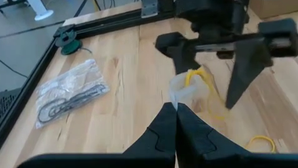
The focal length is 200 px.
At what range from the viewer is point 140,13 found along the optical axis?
633 mm

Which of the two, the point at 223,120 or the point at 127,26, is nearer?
the point at 223,120

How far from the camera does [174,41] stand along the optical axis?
287 mm

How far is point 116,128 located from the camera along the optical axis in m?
0.36

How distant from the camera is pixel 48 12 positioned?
3.31 meters

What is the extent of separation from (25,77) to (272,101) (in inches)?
89.55

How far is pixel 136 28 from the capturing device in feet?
1.99

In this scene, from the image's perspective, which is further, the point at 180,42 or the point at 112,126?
the point at 112,126

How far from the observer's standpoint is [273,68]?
36.4 cm

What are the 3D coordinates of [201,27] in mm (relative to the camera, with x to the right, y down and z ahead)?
(69, -75, 263)

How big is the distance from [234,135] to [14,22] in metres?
4.08

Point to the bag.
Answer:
[189, 88]

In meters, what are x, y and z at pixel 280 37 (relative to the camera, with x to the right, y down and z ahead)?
(0.137, -0.048, 0.201)

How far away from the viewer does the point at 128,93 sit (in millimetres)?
416

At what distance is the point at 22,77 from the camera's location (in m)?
2.08

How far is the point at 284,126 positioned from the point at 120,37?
0.46 metres

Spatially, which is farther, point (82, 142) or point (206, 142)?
point (82, 142)

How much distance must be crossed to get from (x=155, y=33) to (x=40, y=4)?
10.956 feet
